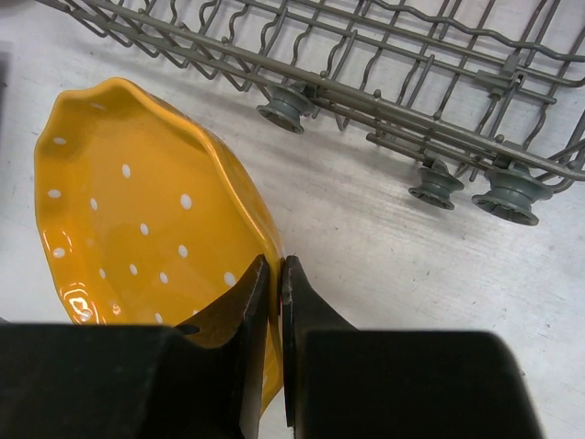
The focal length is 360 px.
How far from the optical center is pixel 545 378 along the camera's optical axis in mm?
225

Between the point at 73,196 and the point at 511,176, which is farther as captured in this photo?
the point at 73,196

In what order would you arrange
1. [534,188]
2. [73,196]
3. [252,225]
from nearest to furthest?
[252,225]
[534,188]
[73,196]

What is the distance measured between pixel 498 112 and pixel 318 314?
0.23 m

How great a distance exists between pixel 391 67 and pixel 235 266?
193 millimetres

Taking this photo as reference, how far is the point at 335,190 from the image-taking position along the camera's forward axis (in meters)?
0.27

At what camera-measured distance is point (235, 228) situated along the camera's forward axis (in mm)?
157

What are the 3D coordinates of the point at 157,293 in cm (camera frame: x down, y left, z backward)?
(4.2, 7.7, -20.4)

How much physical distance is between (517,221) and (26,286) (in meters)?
0.40

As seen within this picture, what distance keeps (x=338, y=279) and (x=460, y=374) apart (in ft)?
0.77

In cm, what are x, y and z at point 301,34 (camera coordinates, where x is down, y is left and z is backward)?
(-14.2, -0.7, -27.7)

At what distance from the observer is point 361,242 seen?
0.858 ft

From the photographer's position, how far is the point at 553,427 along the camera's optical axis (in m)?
0.22

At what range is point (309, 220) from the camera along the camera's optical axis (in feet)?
0.89

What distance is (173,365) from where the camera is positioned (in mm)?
34

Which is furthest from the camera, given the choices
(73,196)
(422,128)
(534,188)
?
(73,196)

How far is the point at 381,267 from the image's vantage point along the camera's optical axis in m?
0.26

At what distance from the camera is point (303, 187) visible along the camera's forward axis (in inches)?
10.85

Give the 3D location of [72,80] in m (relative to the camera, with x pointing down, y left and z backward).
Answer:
(-0.132, 0.209, -0.340)

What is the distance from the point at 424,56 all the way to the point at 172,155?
19.2cm

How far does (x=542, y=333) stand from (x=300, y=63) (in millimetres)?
254

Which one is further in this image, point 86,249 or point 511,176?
point 86,249

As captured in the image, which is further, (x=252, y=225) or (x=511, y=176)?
(x=511, y=176)
